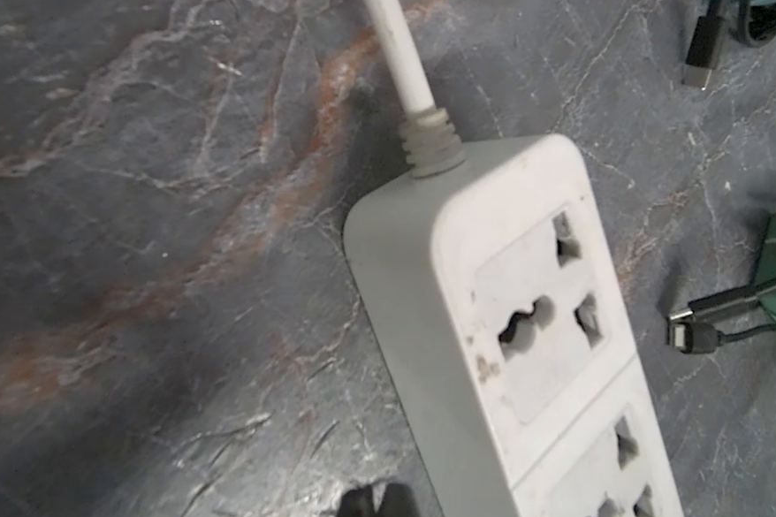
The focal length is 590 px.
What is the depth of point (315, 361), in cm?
12.7
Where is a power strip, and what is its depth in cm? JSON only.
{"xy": [479, 257], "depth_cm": 11.5}
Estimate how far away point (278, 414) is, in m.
0.12
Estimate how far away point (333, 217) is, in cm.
13.0
